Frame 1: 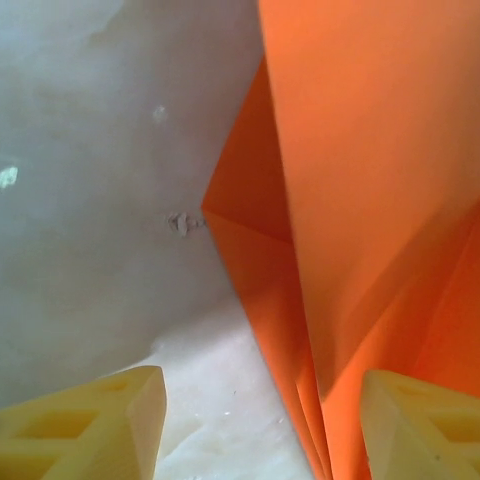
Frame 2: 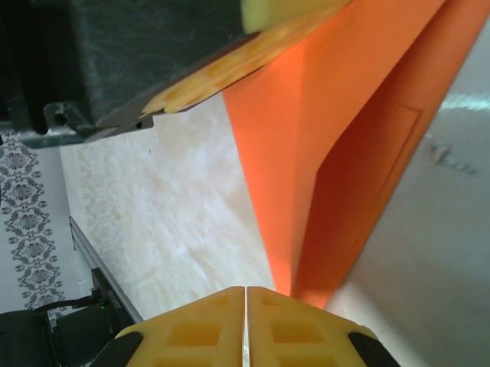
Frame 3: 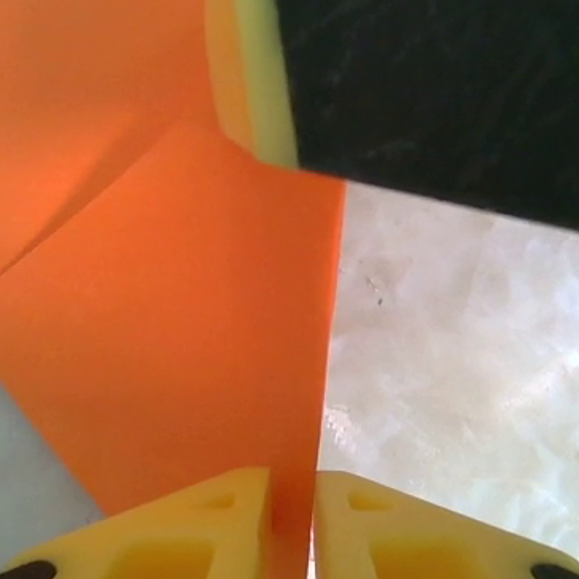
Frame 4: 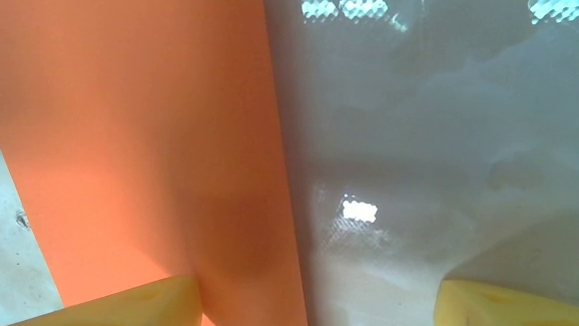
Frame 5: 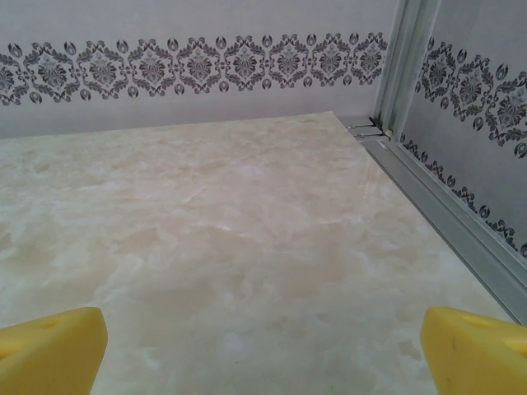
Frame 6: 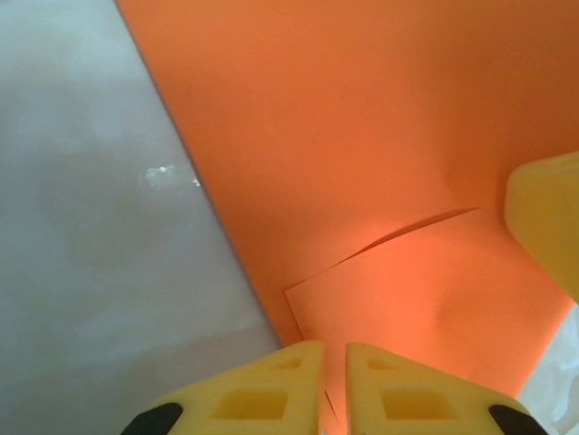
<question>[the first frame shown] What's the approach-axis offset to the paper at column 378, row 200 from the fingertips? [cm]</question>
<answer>4.2</answer>
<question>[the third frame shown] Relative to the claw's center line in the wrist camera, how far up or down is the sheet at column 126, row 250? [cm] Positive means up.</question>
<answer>2.7</answer>
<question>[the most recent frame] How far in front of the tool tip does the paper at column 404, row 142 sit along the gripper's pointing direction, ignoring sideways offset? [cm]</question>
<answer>3.8</answer>
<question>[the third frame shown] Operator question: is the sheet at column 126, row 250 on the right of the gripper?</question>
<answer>no</answer>
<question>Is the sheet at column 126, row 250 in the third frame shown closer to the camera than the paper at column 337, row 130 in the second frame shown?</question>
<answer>no</answer>
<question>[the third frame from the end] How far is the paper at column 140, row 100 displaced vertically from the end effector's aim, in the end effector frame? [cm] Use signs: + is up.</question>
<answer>4.4</answer>
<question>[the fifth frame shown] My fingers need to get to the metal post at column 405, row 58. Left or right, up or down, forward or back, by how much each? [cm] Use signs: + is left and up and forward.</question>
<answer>[-19.0, 5.8, 39.8]</answer>
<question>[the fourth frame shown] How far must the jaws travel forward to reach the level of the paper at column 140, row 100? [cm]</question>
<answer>1.3</answer>
